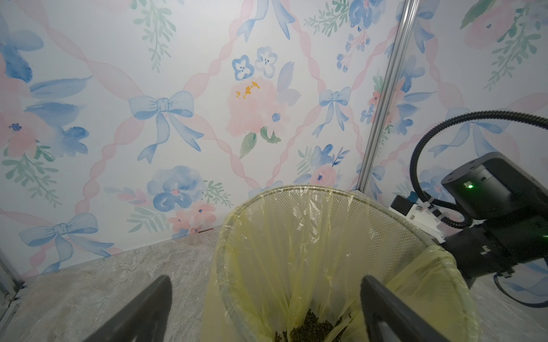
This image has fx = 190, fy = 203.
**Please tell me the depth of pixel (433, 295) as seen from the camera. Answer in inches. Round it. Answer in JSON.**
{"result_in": 8}

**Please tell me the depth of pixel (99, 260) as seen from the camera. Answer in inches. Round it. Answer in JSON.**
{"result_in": 20}

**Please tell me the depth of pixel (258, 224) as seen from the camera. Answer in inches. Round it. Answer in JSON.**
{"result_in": 11}

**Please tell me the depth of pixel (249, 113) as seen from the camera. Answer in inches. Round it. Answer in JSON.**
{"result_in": 23}

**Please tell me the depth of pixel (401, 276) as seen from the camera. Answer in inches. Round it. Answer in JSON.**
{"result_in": 10}

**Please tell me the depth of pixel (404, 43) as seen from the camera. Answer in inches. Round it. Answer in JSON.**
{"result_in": 26}

